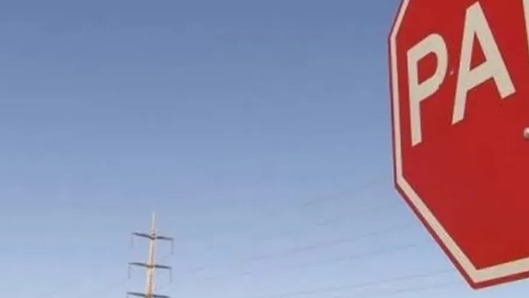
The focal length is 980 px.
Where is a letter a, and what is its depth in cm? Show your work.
Pixel: (483, 69)
Opposite edges: (462, 119), (480, 4)
Apparent size = sqrt((480 - 462)**2 + (119 - 4)**2) = 116 px
Real size ~ 25.0 cm
Depth = focal length * real size / apparent size = 980 * 25.0 / 116 = 211.2 cm
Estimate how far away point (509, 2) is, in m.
2.099
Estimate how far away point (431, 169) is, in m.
2.126
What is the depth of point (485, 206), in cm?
208.1
